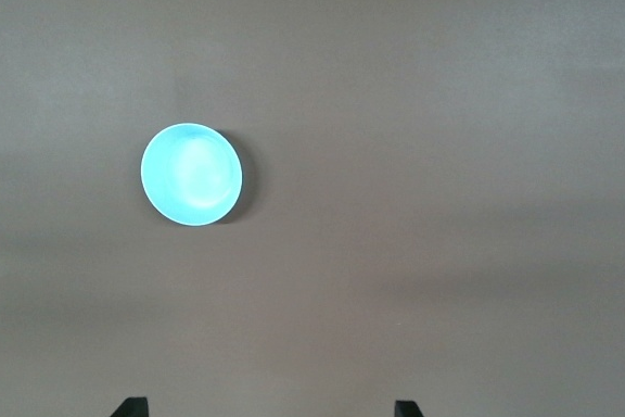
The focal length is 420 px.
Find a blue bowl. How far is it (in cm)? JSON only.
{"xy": [190, 165], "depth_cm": 53.2}
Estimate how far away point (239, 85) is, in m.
0.506
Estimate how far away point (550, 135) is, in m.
0.518
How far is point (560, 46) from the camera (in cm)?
48.9
